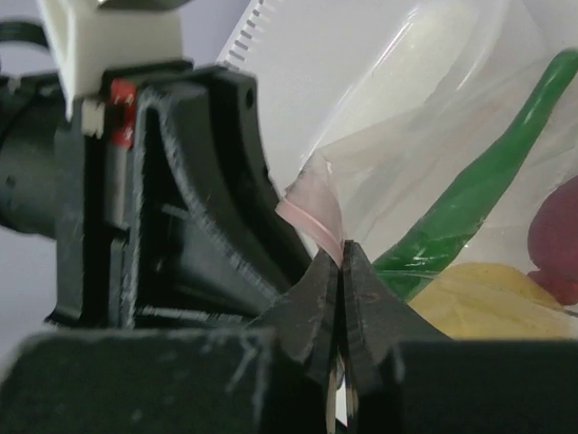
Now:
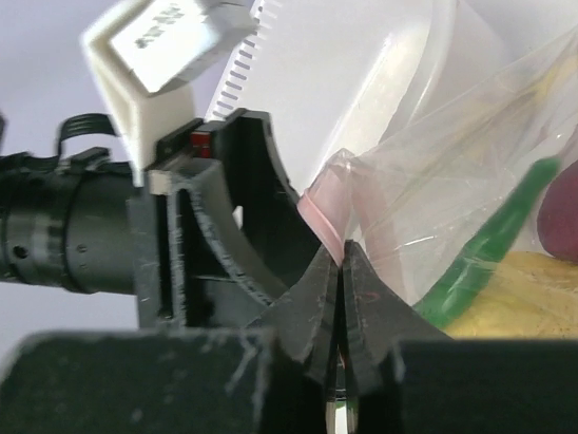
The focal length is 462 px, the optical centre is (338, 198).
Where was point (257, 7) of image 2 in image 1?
out of view
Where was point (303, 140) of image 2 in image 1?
[310, 102]
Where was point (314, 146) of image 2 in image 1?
[321, 109]
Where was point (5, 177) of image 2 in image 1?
moved
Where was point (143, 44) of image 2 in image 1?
moved
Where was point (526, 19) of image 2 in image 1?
[564, 12]
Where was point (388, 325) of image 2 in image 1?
on the gripper
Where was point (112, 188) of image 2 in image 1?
moved
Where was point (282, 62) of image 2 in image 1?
[301, 17]
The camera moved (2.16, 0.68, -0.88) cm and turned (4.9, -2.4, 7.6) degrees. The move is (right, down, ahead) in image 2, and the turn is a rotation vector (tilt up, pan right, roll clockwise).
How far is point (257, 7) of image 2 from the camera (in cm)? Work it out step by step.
In image 1: out of view, so can't triangulate
Estimated depth ~ 45.5 cm
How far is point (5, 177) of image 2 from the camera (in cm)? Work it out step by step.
In image 1: it moved, so can't triangulate
Estimated depth ~ 19.0 cm
